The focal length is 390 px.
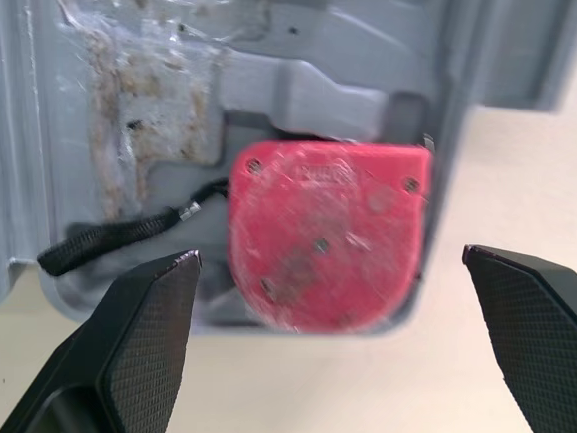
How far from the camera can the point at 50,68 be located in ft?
0.34

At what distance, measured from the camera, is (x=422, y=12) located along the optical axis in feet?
0.37

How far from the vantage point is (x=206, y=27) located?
112 mm

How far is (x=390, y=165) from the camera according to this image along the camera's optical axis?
0.367 ft

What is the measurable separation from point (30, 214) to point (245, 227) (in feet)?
0.20

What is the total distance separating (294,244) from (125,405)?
6.5 cm

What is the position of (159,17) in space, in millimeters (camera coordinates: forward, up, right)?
(109, 55, -36)

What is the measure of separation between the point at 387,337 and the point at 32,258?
0.13 meters

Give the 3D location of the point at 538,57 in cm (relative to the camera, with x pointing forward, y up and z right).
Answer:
(10.1, 4.2, 6.5)

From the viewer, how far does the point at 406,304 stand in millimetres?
133

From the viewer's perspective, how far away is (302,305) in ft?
0.39

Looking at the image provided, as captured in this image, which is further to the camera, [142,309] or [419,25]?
[419,25]

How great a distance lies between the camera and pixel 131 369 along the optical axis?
6.1 centimetres

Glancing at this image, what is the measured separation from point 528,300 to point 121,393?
0.07 m

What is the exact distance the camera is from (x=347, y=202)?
11.3 cm

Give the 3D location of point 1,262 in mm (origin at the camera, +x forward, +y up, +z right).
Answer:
(113, -13, -82)

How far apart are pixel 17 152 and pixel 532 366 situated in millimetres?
131

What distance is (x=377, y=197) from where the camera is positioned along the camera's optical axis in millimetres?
113

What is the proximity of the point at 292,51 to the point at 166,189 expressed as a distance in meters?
0.06

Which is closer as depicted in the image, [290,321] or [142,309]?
[142,309]

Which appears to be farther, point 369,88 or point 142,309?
point 369,88
